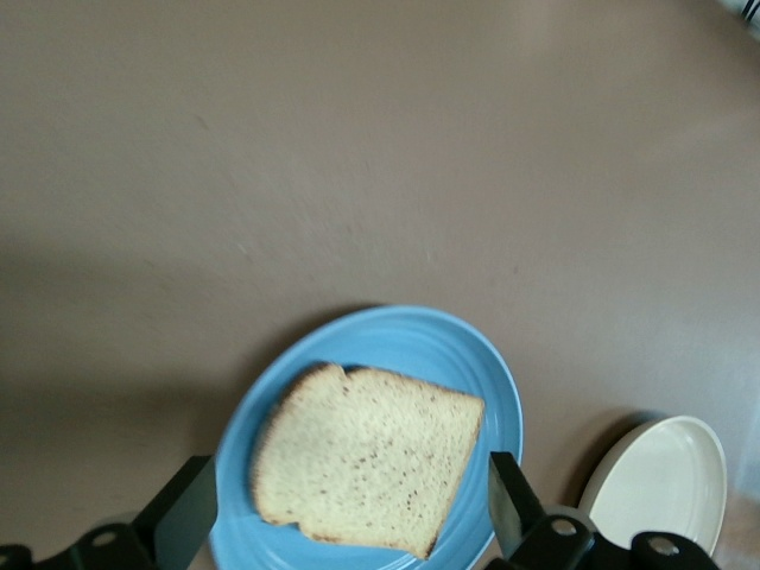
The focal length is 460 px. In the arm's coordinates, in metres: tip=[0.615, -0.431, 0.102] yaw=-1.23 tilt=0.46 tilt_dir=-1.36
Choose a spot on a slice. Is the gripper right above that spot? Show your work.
Slice: pixel (369, 456)
Going straight down, the gripper lands at: (284, 381)
Offset right in the picture ~ 0.046 m
Offset up in the picture ~ -0.051 m
Picture right, in the arm's axes = (cos(yaw), sin(yaw)) = (cos(-1.23), sin(-1.23)) = (0.334, -0.942)
Picture up, in the arm's axes = (-sin(yaw), cos(yaw)) = (0.942, 0.334)
Move = offset right * picture right + offset up * picture up = 0.046 * (0.334, -0.942) + (-0.051) * (0.942, 0.334) = (-0.033, -0.060) m
Goal = tip + move = (0.615, -0.431) + (-0.033, -0.060) = (0.582, -0.491) m
Distance to move = sqrt((-0.033)**2 + (-0.060)**2) = 0.068 m
Lined up (within 0.02 m)? 0.068 >= 0.02, so no
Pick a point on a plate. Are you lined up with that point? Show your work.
Plate: pixel (475, 358)
Going straight down, the gripper lands at: (284, 381)
Offset right in the picture ~ 0.124 m
Offset up in the picture ~ -0.004 m
Picture right, in the arm's axes = (cos(yaw), sin(yaw)) = (cos(-1.23), sin(-1.23)) = (0.334, -0.942)
Picture up, in the arm's axes = (-sin(yaw), cos(yaw)) = (0.942, 0.334)
Move = offset right * picture right + offset up * picture up = 0.124 * (0.334, -0.942) + (-0.004) * (0.942, 0.334) = (0.038, -0.118) m
Goal = tip + move = (0.615, -0.431) + (0.038, -0.118) = (0.653, -0.549) m
Distance to move = sqrt(0.038**2 + (-0.118)**2) = 0.124 m
Lined up (within 0.02 m)? 0.124 >= 0.02, so no
